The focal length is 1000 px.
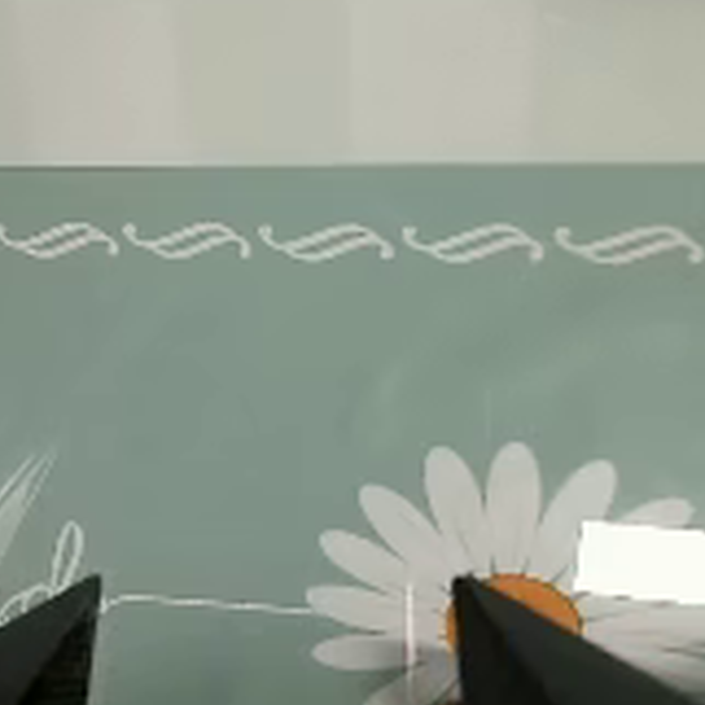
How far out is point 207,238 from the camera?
10.19 inches

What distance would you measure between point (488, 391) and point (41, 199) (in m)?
0.127

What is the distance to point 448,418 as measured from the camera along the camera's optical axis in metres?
0.270

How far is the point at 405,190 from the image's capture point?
0.246 m

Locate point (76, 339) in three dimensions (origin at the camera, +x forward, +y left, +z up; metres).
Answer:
(0.278, 0.078, 0.004)

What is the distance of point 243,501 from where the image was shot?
29.3 cm

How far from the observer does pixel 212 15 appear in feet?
0.768

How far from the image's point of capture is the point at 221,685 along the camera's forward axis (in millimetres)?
324

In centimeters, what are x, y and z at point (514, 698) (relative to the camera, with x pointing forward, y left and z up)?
(16.3, -2.6, -5.6)

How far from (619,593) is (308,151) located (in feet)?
0.487

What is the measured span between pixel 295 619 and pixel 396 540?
4.6cm

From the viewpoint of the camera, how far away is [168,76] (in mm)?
242

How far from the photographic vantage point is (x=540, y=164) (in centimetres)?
24.0

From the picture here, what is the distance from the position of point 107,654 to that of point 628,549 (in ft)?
0.564

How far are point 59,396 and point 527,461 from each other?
5.29 inches

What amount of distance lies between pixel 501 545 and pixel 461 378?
0.172 feet

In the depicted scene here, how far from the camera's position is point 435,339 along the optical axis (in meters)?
0.261

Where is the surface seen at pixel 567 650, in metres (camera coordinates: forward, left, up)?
(0.158, -0.034, -0.047)
